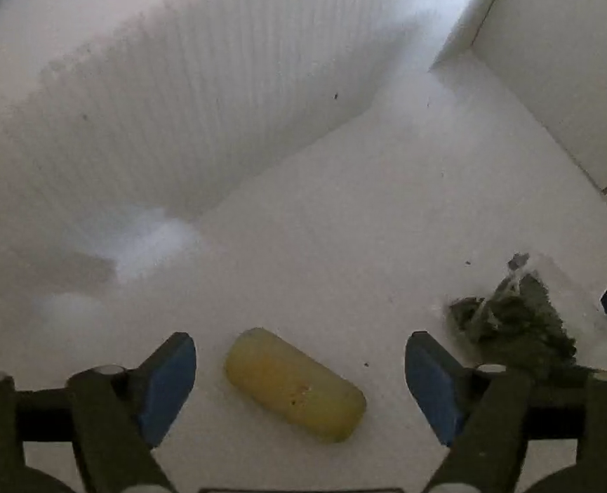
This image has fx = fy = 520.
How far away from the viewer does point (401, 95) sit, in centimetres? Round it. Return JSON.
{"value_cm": 23}
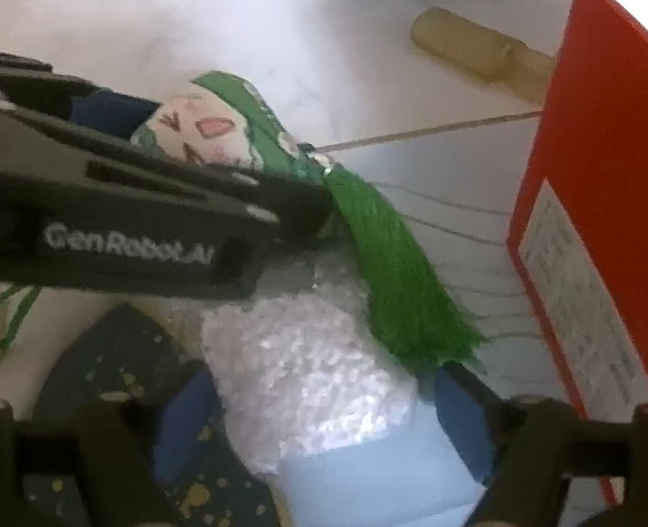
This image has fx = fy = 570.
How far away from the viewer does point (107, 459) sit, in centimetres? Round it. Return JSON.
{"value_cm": 7}
